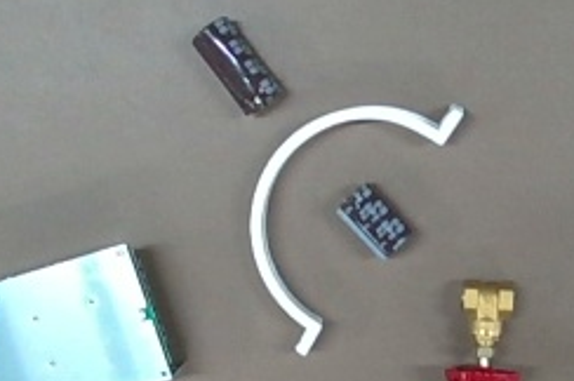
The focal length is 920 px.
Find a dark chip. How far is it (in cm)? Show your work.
Position in the image: (368, 210)
Opposite edges: (351, 194), (402, 246)
Size in the image = √((402 - 351)² + (246 - 194)²) = 73 px
Actual size ≈ 5.0 cm
Distance from the camera = focal length × actual size / size in the image = 920 × 5.0 / 73 = 63.0 cm
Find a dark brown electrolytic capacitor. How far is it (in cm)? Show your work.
Position in the image: (219, 41)
Opposite edges: (209, 26), (267, 107)
Size in the image = √((267 - 209)² + (107 - 26)²) = 100 px
Actual size ≈ 6.4 cm
Distance from the camera = focal length × actual size / size in the image = 920 × 6.4 / 100 = 58.9 cm
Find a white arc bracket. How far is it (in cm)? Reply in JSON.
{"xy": [394, 116], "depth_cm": 60.9}
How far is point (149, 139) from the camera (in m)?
0.633
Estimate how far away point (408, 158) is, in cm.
62.8
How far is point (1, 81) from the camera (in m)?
0.630
